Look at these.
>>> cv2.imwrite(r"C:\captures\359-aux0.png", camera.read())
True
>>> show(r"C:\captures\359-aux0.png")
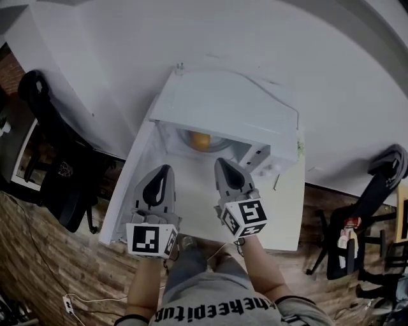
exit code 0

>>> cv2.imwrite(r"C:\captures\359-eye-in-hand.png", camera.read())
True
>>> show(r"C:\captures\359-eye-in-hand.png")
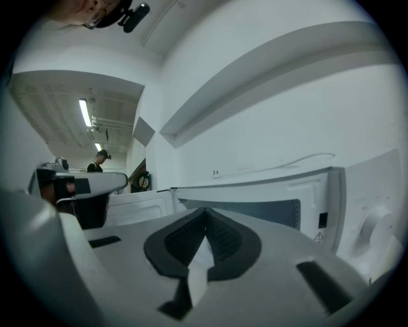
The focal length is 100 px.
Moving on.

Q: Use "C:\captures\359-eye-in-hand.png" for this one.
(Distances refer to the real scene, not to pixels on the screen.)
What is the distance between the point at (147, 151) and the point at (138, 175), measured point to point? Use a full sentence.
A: As the crow flies, the point at (147, 151) to the point at (138, 175) is 13.1 inches.
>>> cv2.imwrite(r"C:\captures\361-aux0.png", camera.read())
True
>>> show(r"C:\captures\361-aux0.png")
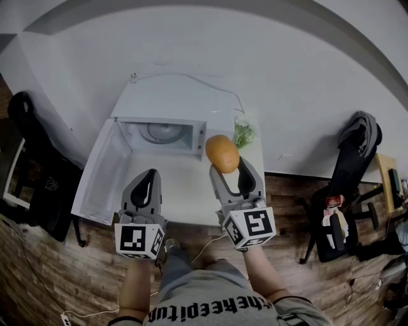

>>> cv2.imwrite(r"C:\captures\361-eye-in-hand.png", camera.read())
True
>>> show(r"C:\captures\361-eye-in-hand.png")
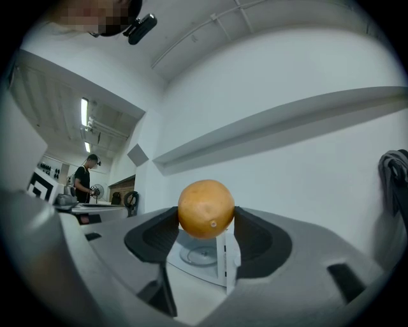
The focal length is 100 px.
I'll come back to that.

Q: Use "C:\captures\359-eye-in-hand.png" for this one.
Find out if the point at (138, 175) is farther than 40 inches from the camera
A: nope
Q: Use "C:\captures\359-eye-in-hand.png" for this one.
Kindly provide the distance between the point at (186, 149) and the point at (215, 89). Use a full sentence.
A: The distance from the point at (186, 149) to the point at (215, 89) is 19.0 inches.
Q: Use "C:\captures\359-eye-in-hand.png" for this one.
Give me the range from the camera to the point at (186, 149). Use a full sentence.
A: The depth of the point at (186, 149) is 30.4 inches.
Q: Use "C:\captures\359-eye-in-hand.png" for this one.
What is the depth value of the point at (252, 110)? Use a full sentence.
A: The point at (252, 110) is at a depth of 16.1 inches.
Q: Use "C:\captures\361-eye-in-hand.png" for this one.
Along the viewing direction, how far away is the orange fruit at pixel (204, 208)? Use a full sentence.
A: The distance from the camera to the orange fruit at pixel (204, 208) is 3.1 inches.
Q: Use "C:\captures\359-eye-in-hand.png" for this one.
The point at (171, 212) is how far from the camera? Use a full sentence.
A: The point at (171, 212) sits 9.7 inches from the camera.
